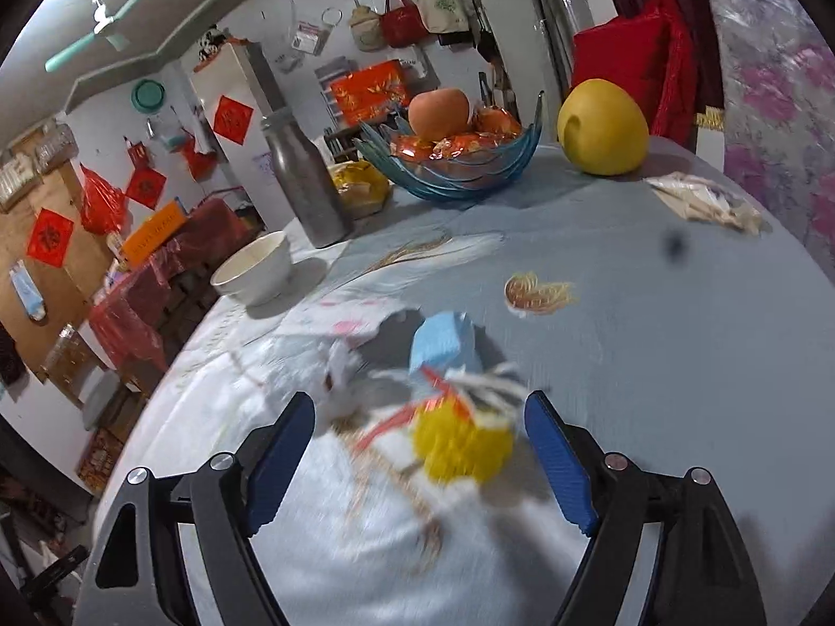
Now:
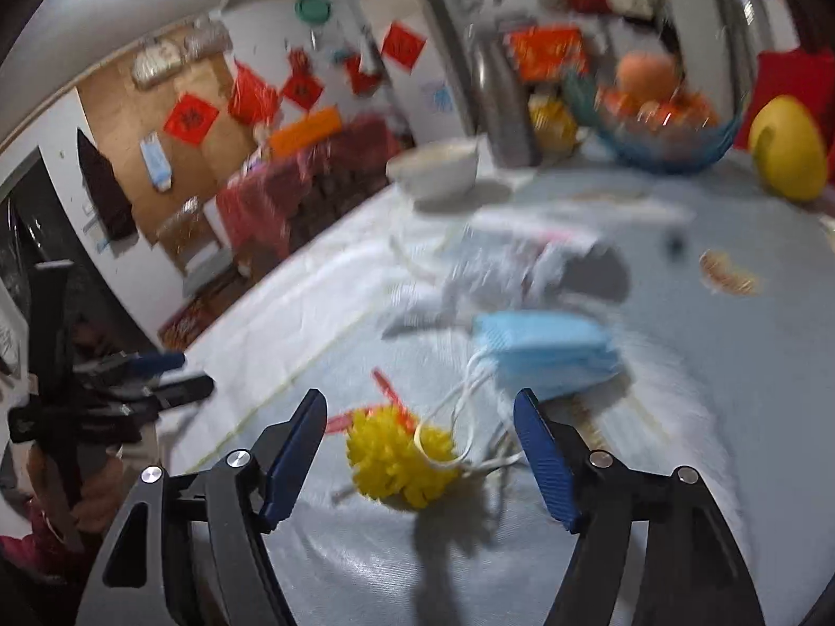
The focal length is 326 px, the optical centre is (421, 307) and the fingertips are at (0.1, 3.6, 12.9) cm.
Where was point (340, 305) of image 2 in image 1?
[205, 427]
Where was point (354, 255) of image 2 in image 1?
[206, 373]
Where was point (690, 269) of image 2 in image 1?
[495, 301]
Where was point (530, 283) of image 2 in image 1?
[332, 379]
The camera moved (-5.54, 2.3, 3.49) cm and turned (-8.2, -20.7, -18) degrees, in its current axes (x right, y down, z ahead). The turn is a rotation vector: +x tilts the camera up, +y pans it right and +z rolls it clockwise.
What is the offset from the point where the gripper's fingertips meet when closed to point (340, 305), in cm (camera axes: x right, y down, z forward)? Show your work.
In image 1: (205, 427)
Lens distortion: too large to triangulate
Estimated depth: about 28.4 cm
Right of the camera: about -7.3 cm
Down from the camera: about -0.2 cm
From the fingertips = (right, down, depth) - fingertips = (-7.3, -0.2, 28.4) - (0.1, 3.6, 12.9) = (-7.4, -3.8, 15.5) cm
Between the fingers? no
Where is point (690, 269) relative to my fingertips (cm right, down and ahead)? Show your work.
In image 1: (495, 301)
Lens distortion: too large to triangulate
Estimated depth: about 18.0 cm
Right of the camera: about 20.1 cm
Down from the camera: about -2.8 cm
From the fingertips = (right, down, depth) - fingertips = (20.1, -2.8, 18.0) - (0.1, 3.6, 12.9) = (20.0, -6.4, 5.1) cm
Between the fingers? no
